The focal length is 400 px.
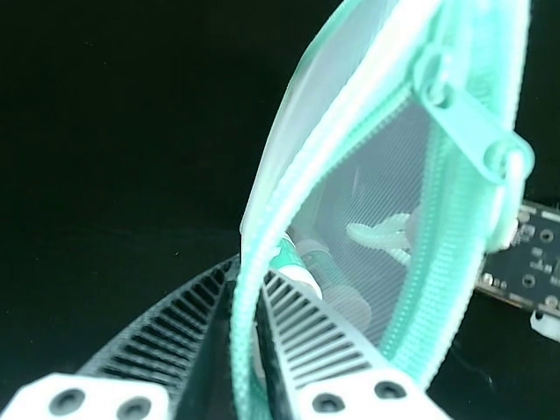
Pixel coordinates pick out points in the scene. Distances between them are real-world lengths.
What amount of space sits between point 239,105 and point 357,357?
20.6 centimetres

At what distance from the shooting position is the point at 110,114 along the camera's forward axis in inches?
10.52

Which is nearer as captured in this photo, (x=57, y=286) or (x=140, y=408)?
(x=140, y=408)

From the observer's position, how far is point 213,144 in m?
0.27

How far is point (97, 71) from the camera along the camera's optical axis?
26.7cm

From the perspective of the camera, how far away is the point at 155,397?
7.4cm

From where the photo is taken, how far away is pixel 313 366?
88 mm

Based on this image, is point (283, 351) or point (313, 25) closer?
point (283, 351)

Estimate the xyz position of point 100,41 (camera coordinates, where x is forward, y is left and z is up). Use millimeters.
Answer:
(267, 121, 113)

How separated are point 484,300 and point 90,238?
260 millimetres

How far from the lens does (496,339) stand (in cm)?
25.8

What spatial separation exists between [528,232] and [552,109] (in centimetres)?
8.0

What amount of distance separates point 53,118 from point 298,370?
25.7cm

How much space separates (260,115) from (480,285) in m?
0.18

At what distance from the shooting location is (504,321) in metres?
0.26

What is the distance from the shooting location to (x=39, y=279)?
26.7cm

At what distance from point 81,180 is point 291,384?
0.23 meters

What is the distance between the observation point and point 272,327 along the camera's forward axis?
10.1 cm

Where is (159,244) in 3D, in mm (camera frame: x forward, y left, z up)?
(266, 80, -23)

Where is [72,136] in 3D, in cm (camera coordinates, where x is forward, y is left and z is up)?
(26.8, 14.0, 4.9)

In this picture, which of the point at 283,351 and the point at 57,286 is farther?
the point at 57,286
